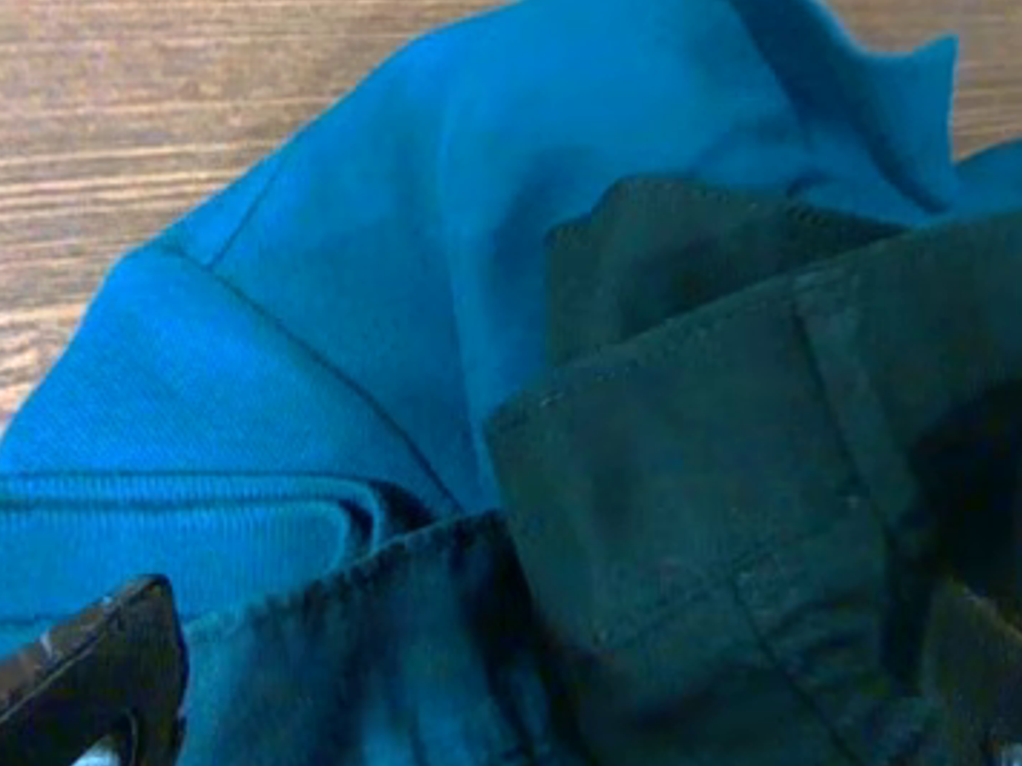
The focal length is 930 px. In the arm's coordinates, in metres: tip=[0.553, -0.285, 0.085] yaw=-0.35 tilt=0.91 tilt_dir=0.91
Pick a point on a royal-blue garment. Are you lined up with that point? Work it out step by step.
Royal-blue garment: pixel (245, 434)
Where the gripper would land if it went straight down: (447, 650)
Error right in the picture ≈ -0.033 m
Error up in the picture ≈ 0.035 m
Picture right, in the arm's axes = (cos(yaw), sin(yaw)) = (cos(-0.35), sin(-0.35)) = (0.939, -0.343)
Picture up, in the arm's axes = (-sin(yaw), cos(yaw)) = (0.343, 0.939)
Move = error right × picture right + error up × picture up = -0.033 × (0.939, -0.343) + 0.035 × (0.343, 0.939) = (-0.019, 0.044) m
Goal = tip + move = (0.553, -0.285) + (-0.019, 0.044) = (0.534, -0.241) m
Distance to move = √((-0.019)² + 0.044²) = 0.048 m
Lined up (within 0.02 m)? 0.048 ≥ 0.02, so no
